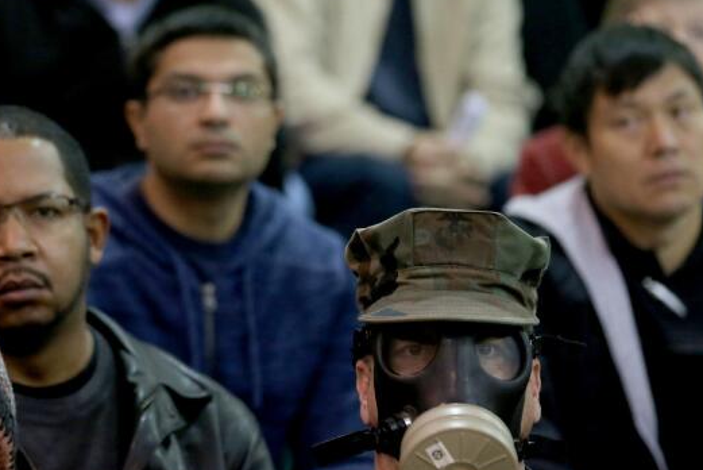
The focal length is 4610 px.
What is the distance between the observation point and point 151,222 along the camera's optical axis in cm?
1092

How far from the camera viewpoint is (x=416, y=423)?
6953mm

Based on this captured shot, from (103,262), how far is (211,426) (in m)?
1.51

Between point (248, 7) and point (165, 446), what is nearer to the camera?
point (165, 446)

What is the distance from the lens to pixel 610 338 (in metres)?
10.2

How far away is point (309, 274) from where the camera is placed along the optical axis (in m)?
11.0

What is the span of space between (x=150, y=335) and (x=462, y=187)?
2754 millimetres

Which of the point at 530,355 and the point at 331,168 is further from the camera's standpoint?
the point at 331,168

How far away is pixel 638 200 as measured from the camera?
1040 centimetres

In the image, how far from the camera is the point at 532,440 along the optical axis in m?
7.45

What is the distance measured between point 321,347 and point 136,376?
5.68 ft

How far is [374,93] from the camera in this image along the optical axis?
1400 centimetres

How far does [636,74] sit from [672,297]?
535mm

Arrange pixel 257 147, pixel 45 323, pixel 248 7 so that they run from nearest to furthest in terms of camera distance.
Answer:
pixel 45 323
pixel 257 147
pixel 248 7

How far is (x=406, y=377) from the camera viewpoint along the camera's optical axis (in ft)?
23.3

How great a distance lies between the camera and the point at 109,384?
9275 millimetres

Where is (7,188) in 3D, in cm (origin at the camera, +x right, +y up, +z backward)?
(-69, 9, -929)

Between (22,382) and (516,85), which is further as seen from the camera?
(516,85)

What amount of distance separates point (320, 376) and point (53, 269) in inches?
68.1

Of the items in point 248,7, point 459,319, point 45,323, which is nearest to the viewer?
point 459,319

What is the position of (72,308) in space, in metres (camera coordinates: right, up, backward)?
(-0.56, -0.15, -9.21)

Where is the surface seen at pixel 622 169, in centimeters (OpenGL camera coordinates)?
(62, 15, -1047)

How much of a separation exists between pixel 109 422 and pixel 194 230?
1766 millimetres
